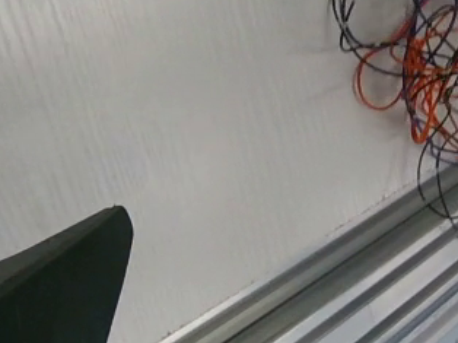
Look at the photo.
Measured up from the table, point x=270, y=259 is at 0.0 inches.
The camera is 9.1 inches above the table.
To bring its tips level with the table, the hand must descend 4.6 inches.
